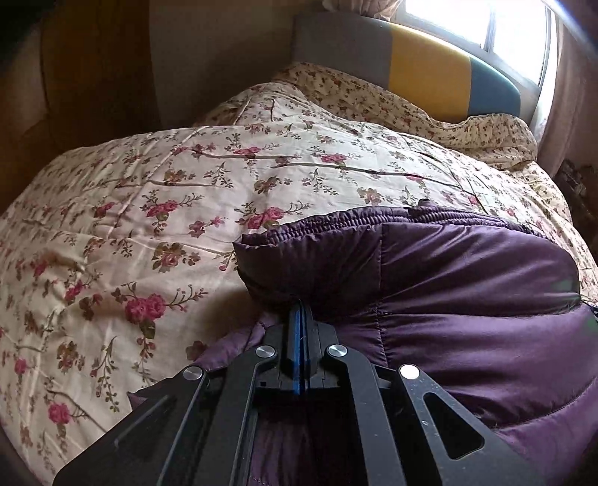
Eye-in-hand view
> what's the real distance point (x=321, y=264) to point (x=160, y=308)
Around 10.1 cm
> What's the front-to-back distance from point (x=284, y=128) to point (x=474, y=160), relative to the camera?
Around 23.3 cm
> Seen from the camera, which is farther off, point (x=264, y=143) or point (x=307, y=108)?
Point (x=307, y=108)
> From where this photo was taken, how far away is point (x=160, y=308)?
Around 12.1 cm
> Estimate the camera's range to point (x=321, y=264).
Around 11.3 cm
